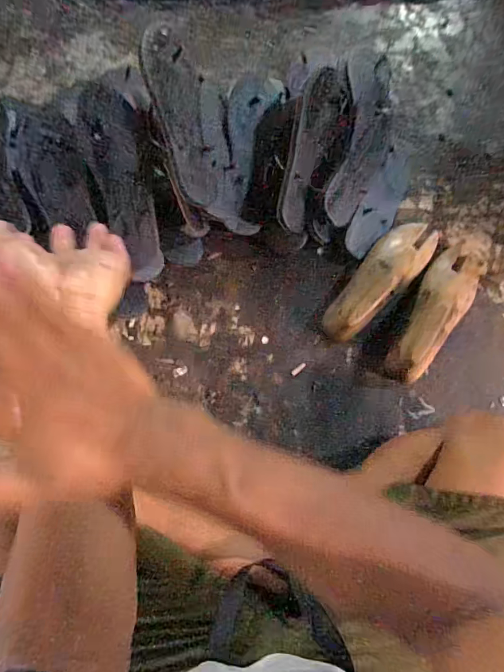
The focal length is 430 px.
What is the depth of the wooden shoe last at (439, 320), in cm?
65.8
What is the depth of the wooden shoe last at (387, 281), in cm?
66.5
